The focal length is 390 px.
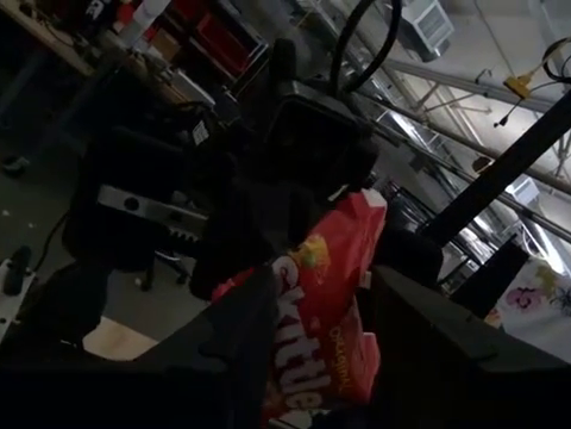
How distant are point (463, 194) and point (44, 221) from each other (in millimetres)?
2375

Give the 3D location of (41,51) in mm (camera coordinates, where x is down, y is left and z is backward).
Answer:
(-1019, 1534, -2425)

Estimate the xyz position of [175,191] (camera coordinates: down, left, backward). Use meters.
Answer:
(-0.012, 0.056, -0.196)

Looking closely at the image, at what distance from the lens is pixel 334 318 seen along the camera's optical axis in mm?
101

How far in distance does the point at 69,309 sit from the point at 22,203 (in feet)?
6.917

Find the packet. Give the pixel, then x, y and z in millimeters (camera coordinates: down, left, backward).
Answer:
(317, 322), at (28, -8, -102)

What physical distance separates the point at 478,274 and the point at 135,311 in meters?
1.994

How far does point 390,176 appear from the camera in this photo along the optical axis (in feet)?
17.090

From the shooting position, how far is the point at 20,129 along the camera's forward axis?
275.4 centimetres

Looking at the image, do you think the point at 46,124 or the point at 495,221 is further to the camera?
the point at 495,221

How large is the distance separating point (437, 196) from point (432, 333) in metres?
5.434

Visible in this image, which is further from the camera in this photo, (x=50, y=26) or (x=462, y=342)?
(x=50, y=26)

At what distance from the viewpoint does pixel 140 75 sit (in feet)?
7.848

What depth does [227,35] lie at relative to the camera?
161.50 inches

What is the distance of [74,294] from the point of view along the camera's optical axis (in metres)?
0.513

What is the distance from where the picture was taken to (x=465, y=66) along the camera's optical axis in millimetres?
4074

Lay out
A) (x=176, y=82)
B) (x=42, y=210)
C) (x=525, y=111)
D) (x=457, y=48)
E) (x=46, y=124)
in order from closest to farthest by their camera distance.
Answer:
1. (x=42, y=210)
2. (x=176, y=82)
3. (x=46, y=124)
4. (x=525, y=111)
5. (x=457, y=48)

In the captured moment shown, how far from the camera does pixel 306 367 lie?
0.101m
